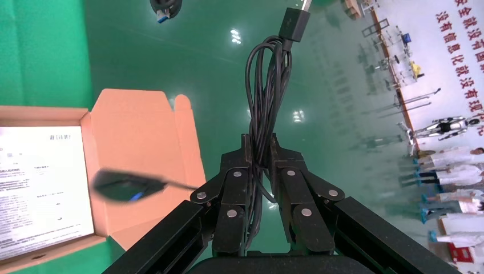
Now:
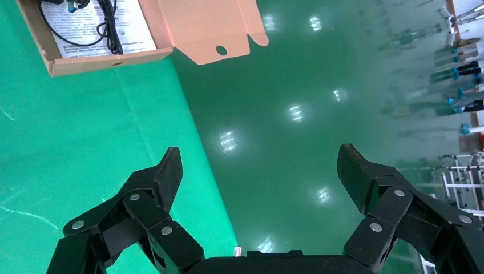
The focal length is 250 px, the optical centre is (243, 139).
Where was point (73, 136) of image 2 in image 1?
out of view
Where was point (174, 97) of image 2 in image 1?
out of view
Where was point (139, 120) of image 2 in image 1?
out of view
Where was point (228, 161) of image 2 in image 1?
out of view
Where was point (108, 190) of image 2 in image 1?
out of view
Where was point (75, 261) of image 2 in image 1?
on the gripper
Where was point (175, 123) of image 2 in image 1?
out of view
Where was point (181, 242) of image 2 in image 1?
on the gripper
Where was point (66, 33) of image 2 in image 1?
out of view
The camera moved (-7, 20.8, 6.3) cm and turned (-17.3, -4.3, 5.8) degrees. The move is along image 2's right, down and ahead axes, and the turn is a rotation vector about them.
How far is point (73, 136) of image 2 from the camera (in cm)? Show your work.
Match in image 1: out of view, so can't triangulate
Depth ≈ 34.9 cm
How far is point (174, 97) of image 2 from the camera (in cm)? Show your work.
Match in image 1: out of view, so can't triangulate
Depth ≈ 46.3 cm
